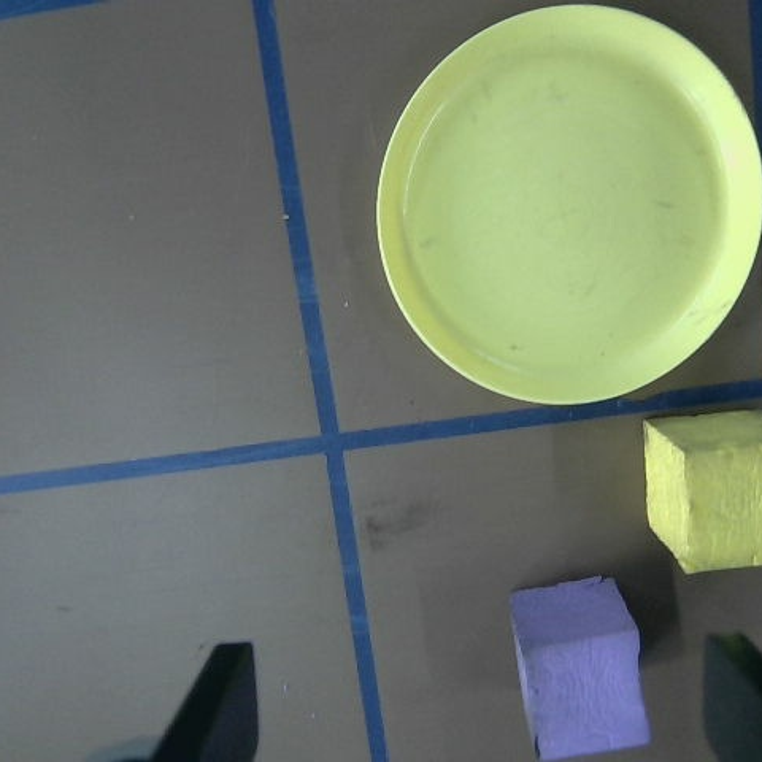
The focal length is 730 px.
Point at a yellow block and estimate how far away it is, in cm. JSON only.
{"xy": [729, 491], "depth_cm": 33.5}
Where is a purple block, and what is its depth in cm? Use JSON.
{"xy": [581, 669], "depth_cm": 35.4}
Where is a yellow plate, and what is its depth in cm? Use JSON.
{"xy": [570, 197], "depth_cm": 36.6}
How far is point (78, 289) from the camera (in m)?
0.382
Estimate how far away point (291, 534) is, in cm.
40.6
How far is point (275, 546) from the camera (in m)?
0.408
